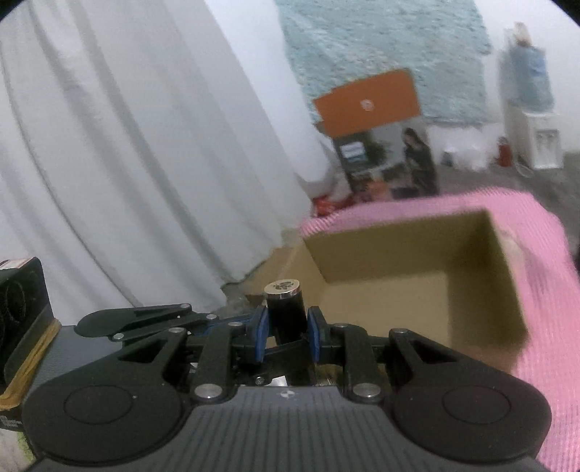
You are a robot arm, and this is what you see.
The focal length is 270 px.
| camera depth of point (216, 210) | 1348 mm |
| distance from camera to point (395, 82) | 860 mm |
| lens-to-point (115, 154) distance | 936 mm |
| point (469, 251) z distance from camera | 341 mm |
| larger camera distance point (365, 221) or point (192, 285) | point (192, 285) |
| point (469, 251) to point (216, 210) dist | 1206 mm |
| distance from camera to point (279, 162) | 1473 mm |
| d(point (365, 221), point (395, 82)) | 708 mm |
